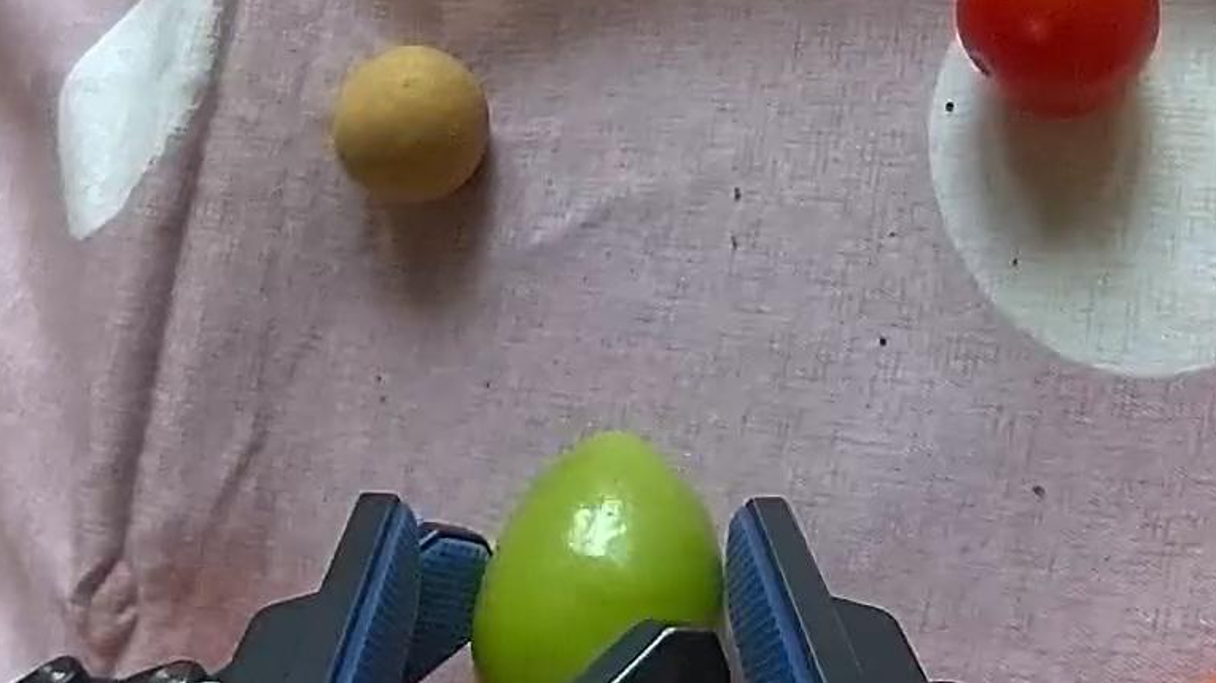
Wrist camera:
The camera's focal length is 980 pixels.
- gripper opening for the tan ball: 2.6 cm
- the tan ball vs the round tomato at (1057, 2) farther: the tan ball
- the green apple z distance from camera: 12.1 cm
